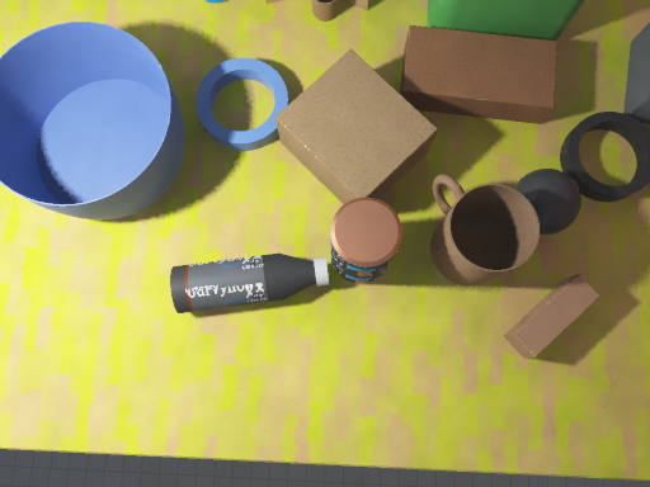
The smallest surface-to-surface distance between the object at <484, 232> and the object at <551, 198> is 0.4 inches.
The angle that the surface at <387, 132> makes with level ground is 0 degrees.
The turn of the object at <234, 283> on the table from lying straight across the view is 7 degrees.
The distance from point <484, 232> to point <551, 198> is 3.4 inches.
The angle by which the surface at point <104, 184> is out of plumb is 90 degrees.
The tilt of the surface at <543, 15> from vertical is 0 degrees.
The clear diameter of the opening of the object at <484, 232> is 3.2 inches.
